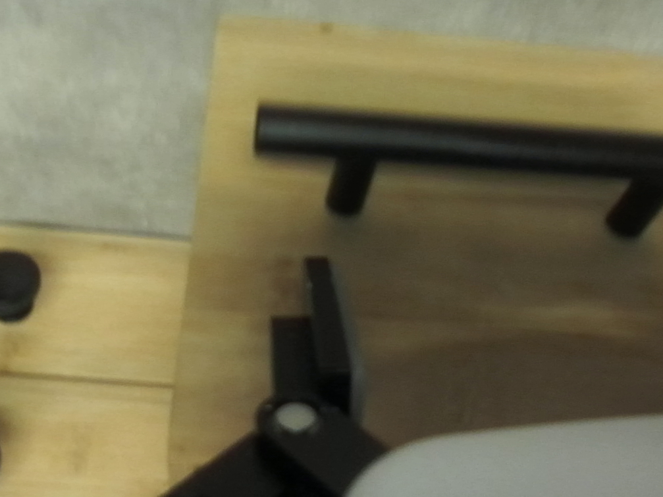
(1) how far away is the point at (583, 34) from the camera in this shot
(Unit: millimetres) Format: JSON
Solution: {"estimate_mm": 241}
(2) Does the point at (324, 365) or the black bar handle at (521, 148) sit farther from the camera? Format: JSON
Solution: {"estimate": "black bar handle at (521, 148)"}
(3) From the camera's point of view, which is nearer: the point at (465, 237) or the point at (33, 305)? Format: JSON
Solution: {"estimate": "point at (465, 237)"}
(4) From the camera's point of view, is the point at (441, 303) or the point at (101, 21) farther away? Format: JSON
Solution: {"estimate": "point at (101, 21)"}
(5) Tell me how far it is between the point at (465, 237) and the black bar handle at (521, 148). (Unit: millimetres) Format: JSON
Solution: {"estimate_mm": 29}
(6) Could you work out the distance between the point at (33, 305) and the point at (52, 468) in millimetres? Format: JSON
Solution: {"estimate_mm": 76}
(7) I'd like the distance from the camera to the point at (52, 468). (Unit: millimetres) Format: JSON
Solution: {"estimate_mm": 271}
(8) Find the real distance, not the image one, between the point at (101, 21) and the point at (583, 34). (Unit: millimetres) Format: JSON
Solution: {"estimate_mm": 158}
